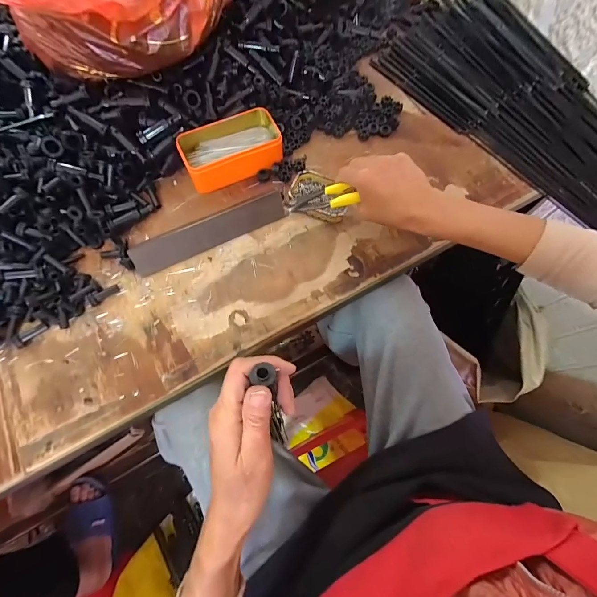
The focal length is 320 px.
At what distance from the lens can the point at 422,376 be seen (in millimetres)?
458

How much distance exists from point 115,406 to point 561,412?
100.2cm

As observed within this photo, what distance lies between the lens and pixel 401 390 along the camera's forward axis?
468 millimetres

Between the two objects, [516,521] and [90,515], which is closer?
[516,521]

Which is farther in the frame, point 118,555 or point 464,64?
point 118,555

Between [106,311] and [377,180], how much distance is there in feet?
1.238

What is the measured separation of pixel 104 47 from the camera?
398 mm

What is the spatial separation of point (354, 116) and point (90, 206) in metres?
0.416

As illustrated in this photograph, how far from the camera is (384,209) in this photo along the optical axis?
0.381 metres

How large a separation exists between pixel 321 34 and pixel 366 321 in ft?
1.731

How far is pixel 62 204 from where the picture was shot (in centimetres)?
42.7

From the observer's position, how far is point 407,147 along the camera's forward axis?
499 millimetres

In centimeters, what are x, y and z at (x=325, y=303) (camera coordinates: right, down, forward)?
(3.5, 0.6, 41.8)

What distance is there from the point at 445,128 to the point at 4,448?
73.5cm

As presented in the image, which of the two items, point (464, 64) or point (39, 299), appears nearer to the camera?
point (39, 299)

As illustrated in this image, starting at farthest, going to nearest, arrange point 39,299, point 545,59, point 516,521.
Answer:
point 545,59
point 39,299
point 516,521

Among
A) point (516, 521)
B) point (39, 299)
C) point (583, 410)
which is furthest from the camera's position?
point (583, 410)

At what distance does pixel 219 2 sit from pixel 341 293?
1.499 ft

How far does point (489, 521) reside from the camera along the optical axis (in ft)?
0.803

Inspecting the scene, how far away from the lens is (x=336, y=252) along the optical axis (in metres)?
0.446

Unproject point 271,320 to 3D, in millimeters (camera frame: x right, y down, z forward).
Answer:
(-35, 29, 411)

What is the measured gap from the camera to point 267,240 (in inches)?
17.80

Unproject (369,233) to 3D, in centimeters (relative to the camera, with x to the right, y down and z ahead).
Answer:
(10.2, -9.4, 45.5)
